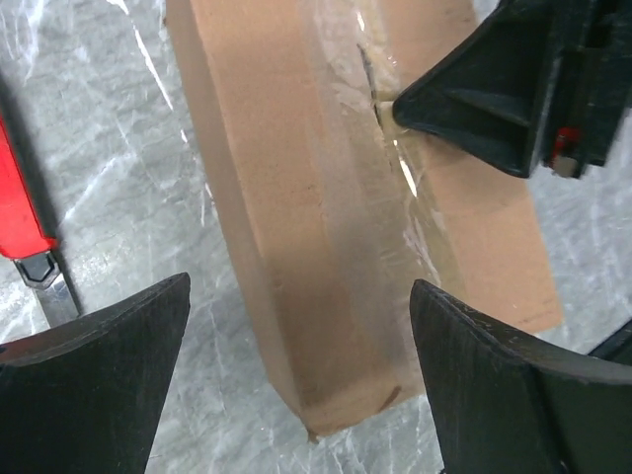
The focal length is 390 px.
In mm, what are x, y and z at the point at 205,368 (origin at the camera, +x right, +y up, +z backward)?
(-72, -86, -255)

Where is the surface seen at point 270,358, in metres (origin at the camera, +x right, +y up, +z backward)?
(-0.026, -0.069, -0.223)

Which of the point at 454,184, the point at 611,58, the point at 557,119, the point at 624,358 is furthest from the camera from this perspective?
the point at 624,358

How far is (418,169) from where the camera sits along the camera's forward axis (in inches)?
8.08

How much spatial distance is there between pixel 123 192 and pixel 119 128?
0.042m

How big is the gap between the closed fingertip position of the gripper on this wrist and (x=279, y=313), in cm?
2.8

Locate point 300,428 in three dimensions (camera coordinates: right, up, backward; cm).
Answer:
(-1.0, -13.3, -27.1)

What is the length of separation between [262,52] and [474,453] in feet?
0.575

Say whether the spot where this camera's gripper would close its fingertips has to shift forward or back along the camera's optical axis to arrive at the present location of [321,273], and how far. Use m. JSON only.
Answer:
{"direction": "forward", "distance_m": 0.028}

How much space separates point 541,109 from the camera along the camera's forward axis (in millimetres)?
137

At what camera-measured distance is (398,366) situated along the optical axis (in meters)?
0.187

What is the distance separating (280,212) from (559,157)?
11.4cm

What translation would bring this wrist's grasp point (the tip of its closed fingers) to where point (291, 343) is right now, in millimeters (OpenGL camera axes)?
(-4, -28, -23)

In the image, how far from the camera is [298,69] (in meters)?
0.187

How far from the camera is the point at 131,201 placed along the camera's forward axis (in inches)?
9.87

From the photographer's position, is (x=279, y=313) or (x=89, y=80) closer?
(x=279, y=313)

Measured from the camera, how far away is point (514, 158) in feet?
0.539

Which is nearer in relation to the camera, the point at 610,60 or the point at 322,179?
the point at 610,60

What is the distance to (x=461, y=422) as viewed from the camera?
0.096 metres

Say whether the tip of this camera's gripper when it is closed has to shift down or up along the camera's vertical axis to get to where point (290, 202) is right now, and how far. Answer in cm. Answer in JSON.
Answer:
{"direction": "up", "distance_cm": 3.4}

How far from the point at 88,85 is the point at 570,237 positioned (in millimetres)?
425

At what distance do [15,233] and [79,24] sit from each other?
0.144 metres

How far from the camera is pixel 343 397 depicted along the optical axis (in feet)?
0.581

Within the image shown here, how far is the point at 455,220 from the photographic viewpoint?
0.683 ft

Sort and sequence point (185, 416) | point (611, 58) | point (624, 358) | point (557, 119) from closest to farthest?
point (611, 58), point (557, 119), point (185, 416), point (624, 358)

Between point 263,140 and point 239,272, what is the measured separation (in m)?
0.098

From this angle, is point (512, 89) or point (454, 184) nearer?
point (512, 89)
